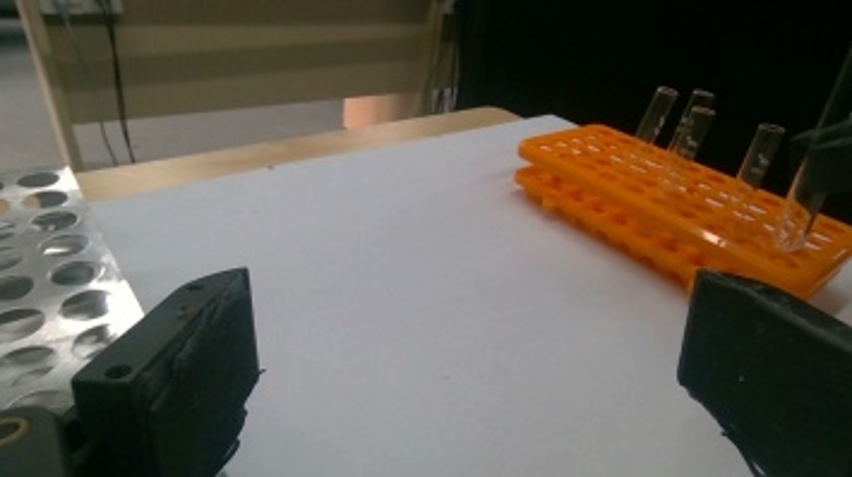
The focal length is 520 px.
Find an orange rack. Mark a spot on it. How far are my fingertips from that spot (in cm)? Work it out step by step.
Where the fingertips would meet: pixel (461, 296), depth: about 11.2 cm
Orange rack: pixel (668, 209), depth: about 37.6 cm
Forward = object depth - fingertip depth = 37.6 - 11.2 = 26.4 cm
Right of the fingertips: about 17.4 cm
Down from the fingertips: about -5.9 cm
Straight-line distance = sqrt(forward^2 + right^2 + down^2) = sqrt(26.4^2 + 17.4^2 + (-5.9)^2) = 32.2 cm
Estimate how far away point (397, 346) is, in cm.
30.1
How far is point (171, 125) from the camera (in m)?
2.29
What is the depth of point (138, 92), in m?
1.43
